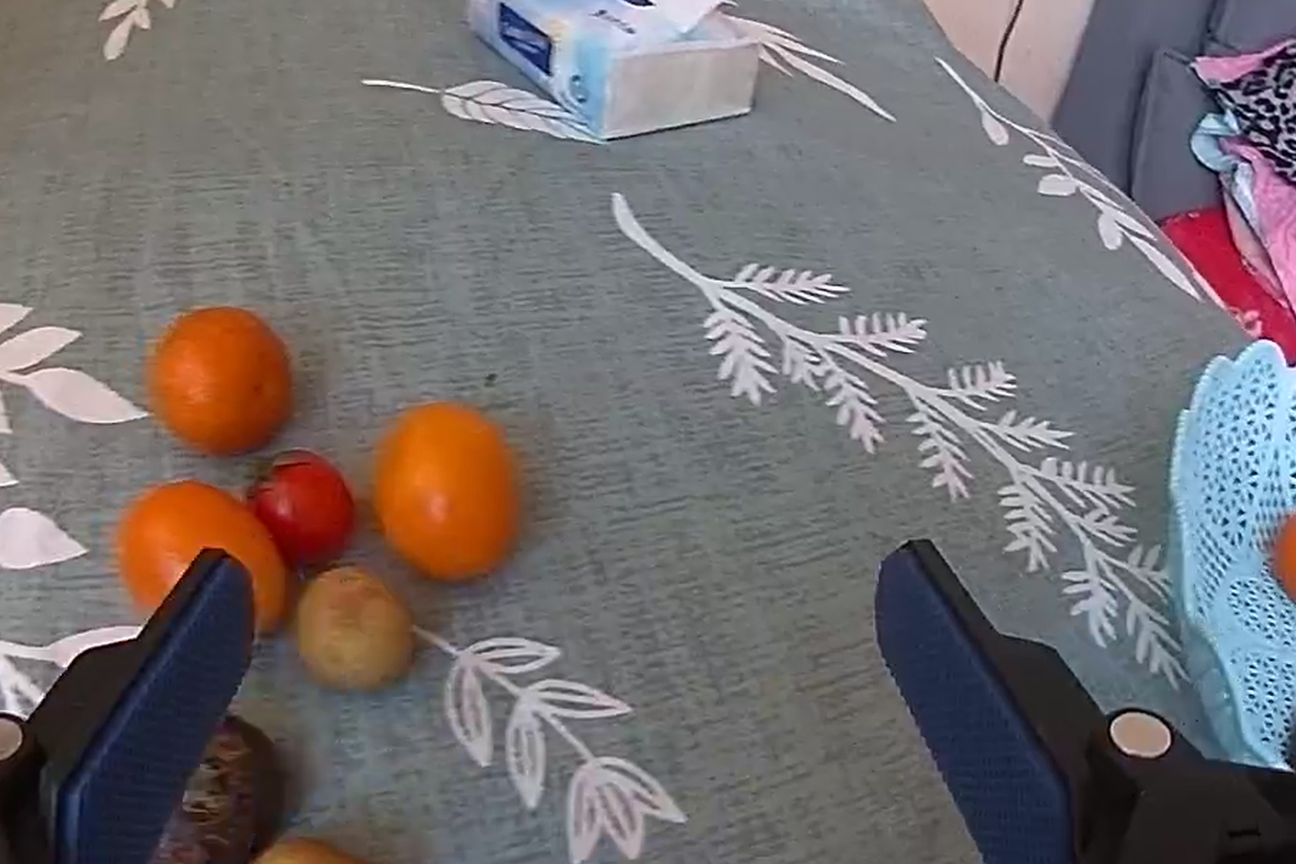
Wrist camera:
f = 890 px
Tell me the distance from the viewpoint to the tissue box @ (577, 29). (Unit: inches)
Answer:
approx. 14.2 in
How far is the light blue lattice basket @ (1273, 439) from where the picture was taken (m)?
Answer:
approx. 0.254 m
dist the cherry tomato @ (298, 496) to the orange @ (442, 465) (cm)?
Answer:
approx. 3.5 cm
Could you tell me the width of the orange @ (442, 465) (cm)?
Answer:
approx. 3.4 cm
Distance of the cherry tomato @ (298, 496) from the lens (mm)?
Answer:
approx. 197 mm
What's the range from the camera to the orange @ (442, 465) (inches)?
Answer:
approx. 7.9 in
